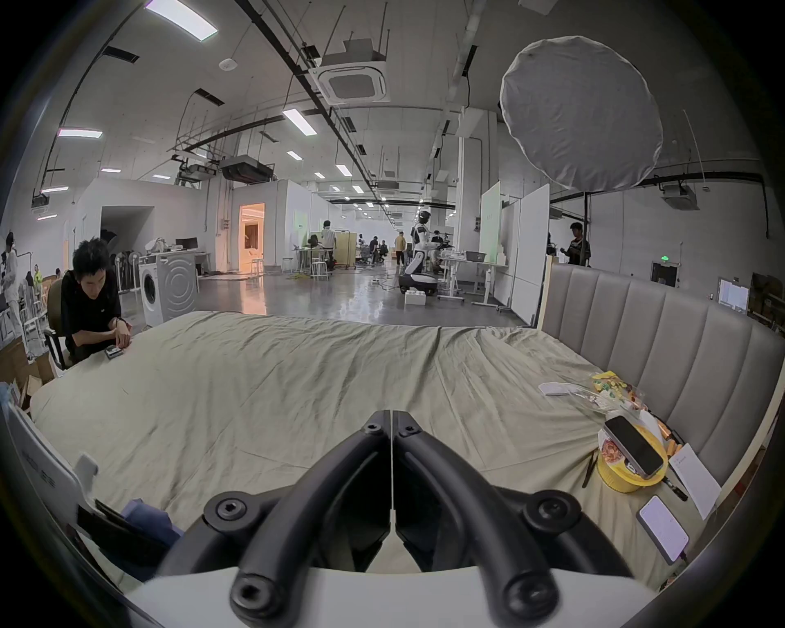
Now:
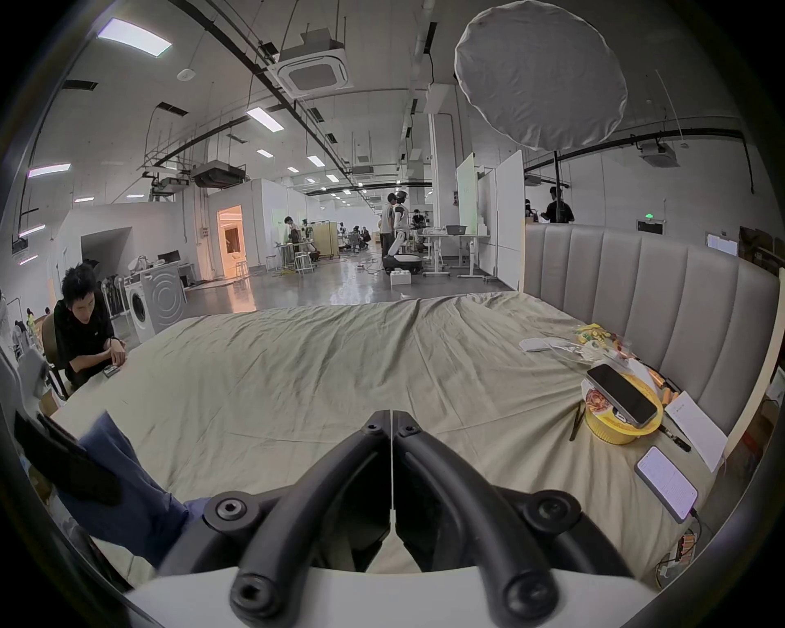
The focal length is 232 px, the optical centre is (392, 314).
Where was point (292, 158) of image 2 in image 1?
[320, 164]
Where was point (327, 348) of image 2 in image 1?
[347, 369]
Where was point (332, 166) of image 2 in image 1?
[358, 177]
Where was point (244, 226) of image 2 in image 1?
[265, 224]
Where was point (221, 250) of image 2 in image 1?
[239, 245]
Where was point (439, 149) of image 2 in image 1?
[466, 173]
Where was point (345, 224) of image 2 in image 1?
[364, 236]
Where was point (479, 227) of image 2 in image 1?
[499, 256]
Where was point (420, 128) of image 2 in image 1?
[450, 150]
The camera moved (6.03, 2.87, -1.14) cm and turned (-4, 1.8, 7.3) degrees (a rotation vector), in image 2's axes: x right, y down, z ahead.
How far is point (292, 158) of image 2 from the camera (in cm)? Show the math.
Same point in image 1: (320, 164)
Lens distortion: too large to triangulate
Depth ≈ 606.0 cm
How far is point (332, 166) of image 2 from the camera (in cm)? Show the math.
Same point in image 1: (358, 177)
Lens distortion: too large to triangulate
Depth ≈ 646.7 cm
